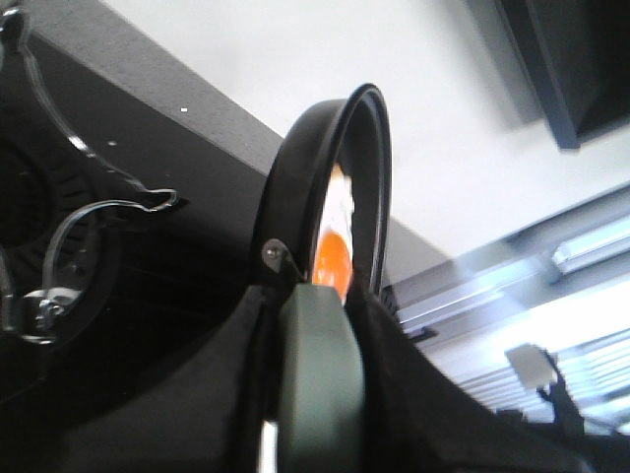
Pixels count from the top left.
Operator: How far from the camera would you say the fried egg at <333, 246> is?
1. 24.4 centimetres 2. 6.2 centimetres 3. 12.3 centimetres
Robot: 1. 24.4 centimetres
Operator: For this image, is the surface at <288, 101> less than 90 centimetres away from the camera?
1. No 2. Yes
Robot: 2. Yes
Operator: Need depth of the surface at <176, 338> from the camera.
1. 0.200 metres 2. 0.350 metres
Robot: 2. 0.350 metres
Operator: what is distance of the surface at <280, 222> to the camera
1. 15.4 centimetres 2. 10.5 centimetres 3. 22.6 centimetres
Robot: 1. 15.4 centimetres
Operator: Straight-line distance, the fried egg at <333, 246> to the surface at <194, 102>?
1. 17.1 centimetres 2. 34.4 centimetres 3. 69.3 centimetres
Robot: 2. 34.4 centimetres
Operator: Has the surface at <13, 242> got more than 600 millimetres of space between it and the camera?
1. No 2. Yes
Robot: 1. No
